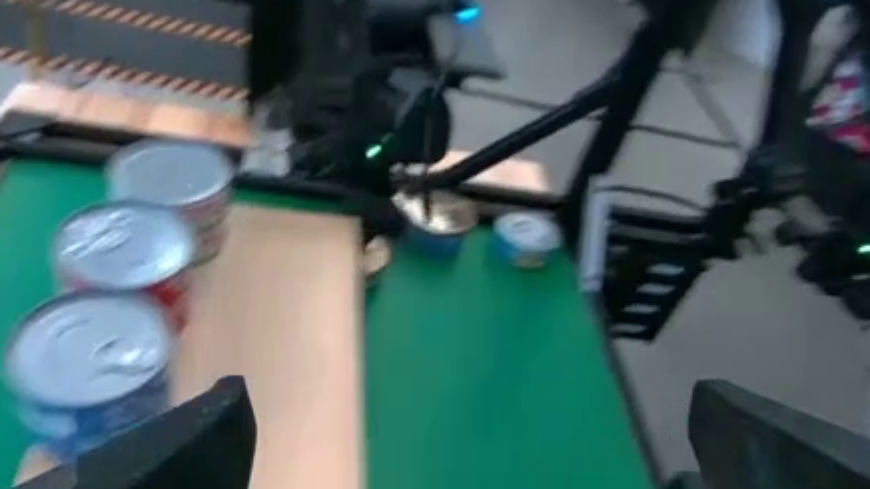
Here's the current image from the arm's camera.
From the camera's point of view, which way should the gripper move to get away from the lid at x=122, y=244, left or right?
Answer:
Right.
If the wrist turned the camera toward the blue-labelled tin at x=90, y=344, would it be turning left or right?
Answer:
Left.
Which half of the picture (left or right) would you mask so that the lid disappears?
Answer:
Left.
